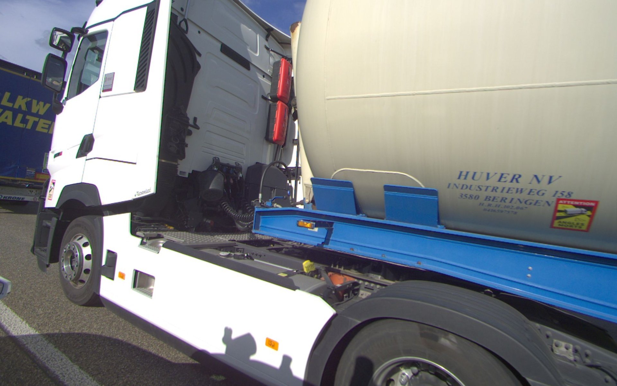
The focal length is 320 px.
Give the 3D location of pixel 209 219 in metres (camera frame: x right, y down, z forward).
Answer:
(-1.25, 0.21, 3.95)

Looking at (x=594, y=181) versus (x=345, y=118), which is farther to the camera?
(x=345, y=118)

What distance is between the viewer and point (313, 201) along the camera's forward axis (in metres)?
2.91

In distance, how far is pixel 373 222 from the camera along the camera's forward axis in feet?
7.61

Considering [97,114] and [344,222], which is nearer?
[344,222]

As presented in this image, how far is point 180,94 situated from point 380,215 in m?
2.39

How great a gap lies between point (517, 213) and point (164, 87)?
2.88 meters

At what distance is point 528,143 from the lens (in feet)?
5.16

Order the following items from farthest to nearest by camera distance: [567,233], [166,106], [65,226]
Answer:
[65,226]
[166,106]
[567,233]

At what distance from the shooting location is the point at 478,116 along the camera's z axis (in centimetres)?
165

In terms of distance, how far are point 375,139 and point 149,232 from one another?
7.62ft

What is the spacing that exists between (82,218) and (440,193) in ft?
13.8

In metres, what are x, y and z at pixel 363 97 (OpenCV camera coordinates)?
(0.32, -0.60, 1.92)

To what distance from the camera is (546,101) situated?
144cm

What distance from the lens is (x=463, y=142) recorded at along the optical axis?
5.73 ft

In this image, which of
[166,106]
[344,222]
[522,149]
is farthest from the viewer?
[166,106]

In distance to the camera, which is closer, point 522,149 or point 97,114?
point 522,149

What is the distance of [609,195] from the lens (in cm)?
153

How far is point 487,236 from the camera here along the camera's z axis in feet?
6.84

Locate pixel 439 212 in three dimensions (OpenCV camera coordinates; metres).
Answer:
(0.82, 0.06, 2.02)

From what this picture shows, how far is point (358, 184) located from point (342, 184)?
5.6 inches

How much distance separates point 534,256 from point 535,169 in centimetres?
55

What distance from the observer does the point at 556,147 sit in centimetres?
153
